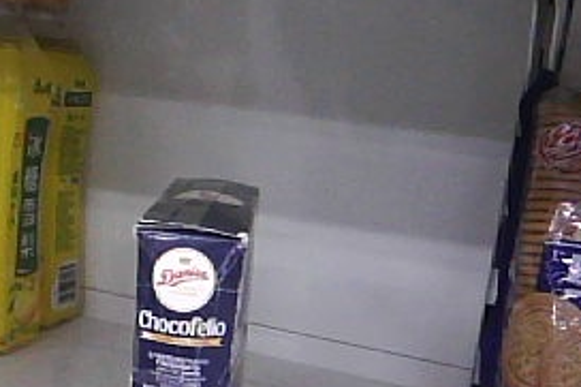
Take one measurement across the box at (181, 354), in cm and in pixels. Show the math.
True span ≈ 4.0 cm
Opposite edges: (136, 350), (240, 360)
Apparent span = √((240 - 136)² + (360 - 350)²) = 104 px
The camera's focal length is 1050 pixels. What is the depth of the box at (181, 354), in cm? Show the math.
Distance = focal length · true span / apparent span = 1050 · 4.0 / 104 = 40.4 cm
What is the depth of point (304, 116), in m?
0.640
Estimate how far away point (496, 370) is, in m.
0.539
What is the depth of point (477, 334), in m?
0.623
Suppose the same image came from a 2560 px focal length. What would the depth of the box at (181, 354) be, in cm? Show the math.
Distance = focal length · true span / apparent span = 2560 · 4.0 / 104 = 98.5 cm
